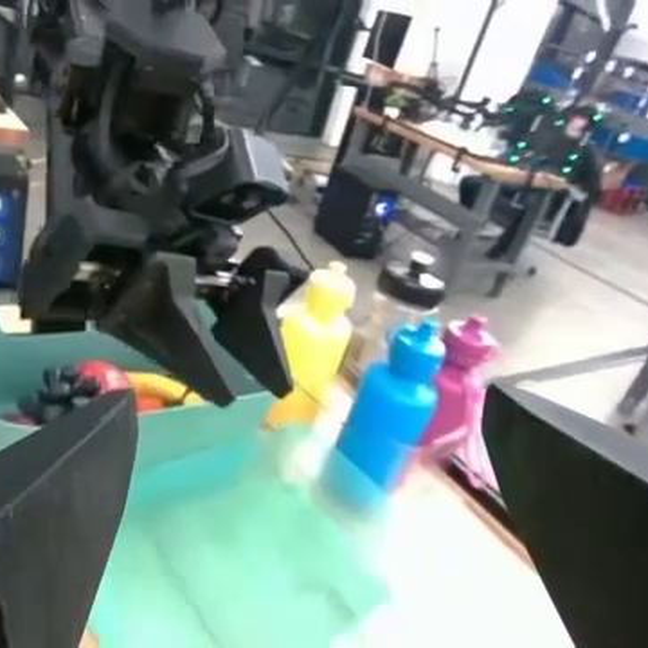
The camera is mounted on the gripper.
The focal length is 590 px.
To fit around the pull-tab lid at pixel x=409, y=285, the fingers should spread 60 mm.
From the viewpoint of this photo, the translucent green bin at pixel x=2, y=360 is 539 mm away.
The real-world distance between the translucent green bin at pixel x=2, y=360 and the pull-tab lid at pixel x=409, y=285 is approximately 391 mm.
